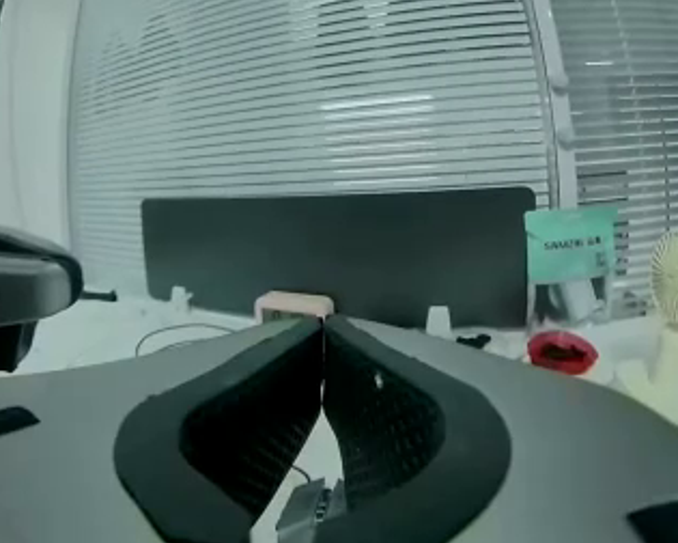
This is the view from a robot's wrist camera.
Do you think the surface at (541, 358) or the surface at (190, 298) is closer to the camera? Answer in a sentence. Checking the surface at (541, 358) against the surface at (190, 298), the one with less depth is the surface at (541, 358).
Does the surface at (554, 102) fall at a range of less than 200 millimeters from the camera? Answer yes or no. No.
Measure the straight-line distance from the surface at (39, 360) to the surface at (554, 102). Answer in mm. Answer in a sentence. The actual distance between the surface at (39, 360) and the surface at (554, 102) is close to 981 millimeters.
In the actual world, the surface at (175, 76) is how far from the surface at (190, 298)? Answer in mm. Answer in a sentence. The distance separating the surface at (175, 76) and the surface at (190, 298) is roughly 537 millimeters.
Distance of the surface at (39, 360) from the lens? Answer in mm. Answer in a sentence. The estimated depth of the surface at (39, 360) from the camera is 457 millimeters.
